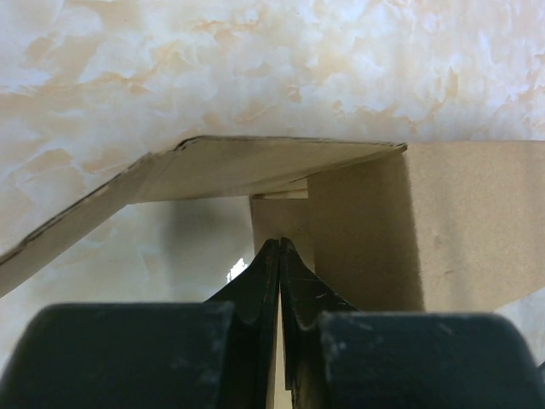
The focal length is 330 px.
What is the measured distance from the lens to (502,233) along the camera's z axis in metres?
0.107

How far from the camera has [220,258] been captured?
15.5 cm

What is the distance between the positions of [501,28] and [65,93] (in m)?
0.305

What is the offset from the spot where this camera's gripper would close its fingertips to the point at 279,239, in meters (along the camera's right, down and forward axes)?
(0.000, -0.003, 0.007)

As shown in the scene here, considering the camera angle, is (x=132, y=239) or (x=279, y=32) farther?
(x=279, y=32)

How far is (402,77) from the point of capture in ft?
0.680

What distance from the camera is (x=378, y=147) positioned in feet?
0.282

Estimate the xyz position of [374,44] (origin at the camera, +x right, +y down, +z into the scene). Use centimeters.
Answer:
(5.7, -9.4, 19.4)

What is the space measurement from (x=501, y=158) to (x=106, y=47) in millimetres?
147

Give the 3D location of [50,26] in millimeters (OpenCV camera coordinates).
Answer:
(-80, -63, 117)

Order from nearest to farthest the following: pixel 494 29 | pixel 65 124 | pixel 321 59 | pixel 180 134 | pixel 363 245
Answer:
pixel 363 245 < pixel 65 124 < pixel 180 134 < pixel 321 59 < pixel 494 29

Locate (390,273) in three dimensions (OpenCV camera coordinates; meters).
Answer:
(0.032, 0.019, 0.093)

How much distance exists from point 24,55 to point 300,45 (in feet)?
0.384

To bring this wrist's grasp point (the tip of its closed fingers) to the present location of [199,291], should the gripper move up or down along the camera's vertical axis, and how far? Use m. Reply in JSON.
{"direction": "down", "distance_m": 0.020}

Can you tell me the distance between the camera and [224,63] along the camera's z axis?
0.149 meters

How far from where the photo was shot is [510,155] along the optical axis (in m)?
0.112

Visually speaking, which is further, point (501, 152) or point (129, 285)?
point (129, 285)

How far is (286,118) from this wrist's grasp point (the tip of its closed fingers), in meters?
0.065

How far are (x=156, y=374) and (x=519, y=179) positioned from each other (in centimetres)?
12.9

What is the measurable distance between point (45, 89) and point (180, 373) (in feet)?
0.417

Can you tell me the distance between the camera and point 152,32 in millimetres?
133

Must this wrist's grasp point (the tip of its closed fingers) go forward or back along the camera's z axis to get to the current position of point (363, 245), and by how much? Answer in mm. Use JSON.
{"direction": "back", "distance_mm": 49}

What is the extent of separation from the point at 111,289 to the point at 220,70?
4.09 inches

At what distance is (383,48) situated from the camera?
19.7 centimetres

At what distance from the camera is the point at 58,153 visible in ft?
0.395

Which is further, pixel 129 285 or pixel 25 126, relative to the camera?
pixel 129 285

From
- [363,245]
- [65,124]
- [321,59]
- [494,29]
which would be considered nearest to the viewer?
[363,245]
